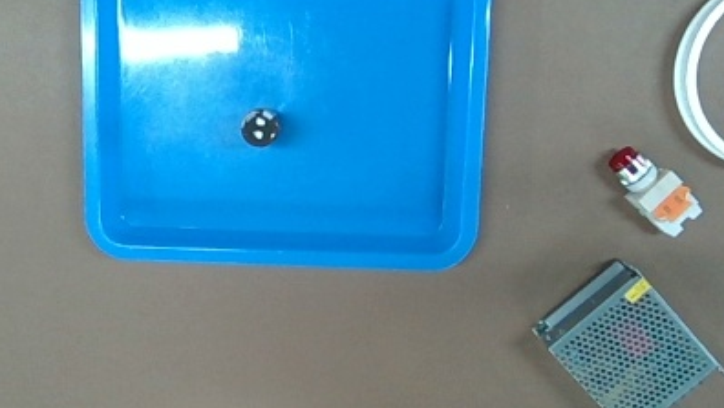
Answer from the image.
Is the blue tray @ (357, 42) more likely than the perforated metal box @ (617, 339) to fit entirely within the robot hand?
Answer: No
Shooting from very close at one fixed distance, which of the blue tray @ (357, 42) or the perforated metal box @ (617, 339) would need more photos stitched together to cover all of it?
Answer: The blue tray
